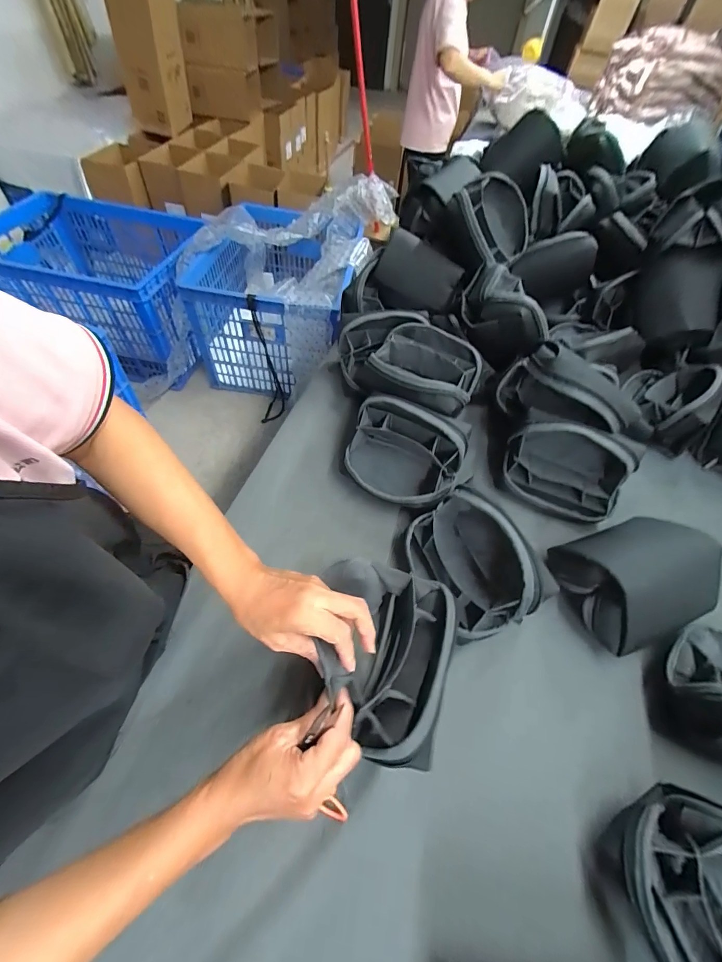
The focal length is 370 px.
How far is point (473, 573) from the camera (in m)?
0.39
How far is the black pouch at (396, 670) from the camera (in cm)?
35.6
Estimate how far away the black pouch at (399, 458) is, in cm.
53.9
